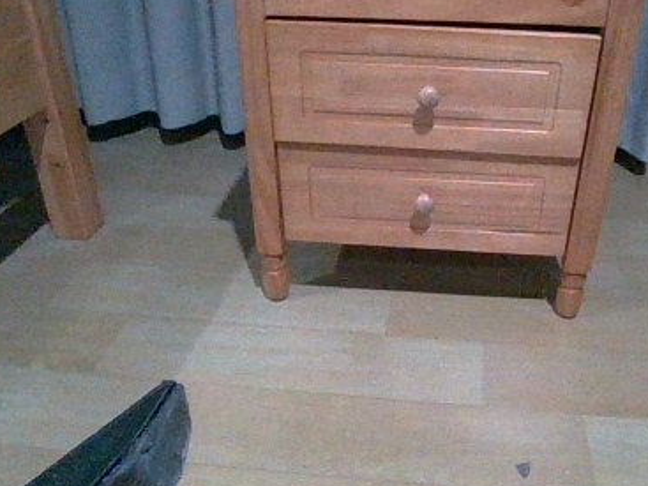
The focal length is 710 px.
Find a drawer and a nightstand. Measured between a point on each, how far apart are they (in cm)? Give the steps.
Drawer: at (481, 91), depth ≈ 79.9 cm
Nightstand: at (437, 55), depth ≈ 78.5 cm
Offset in the image plane ≈ 6.2 cm
Depth offset = 79.9 - 78.5 = 1.4 cm
Straight-line distance = √(offset in the image plane² + depth offset²) = √(6.2² + 1.4²) = 6.4 cm
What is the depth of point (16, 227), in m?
1.15
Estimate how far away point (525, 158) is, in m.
0.83
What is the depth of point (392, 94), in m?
0.81
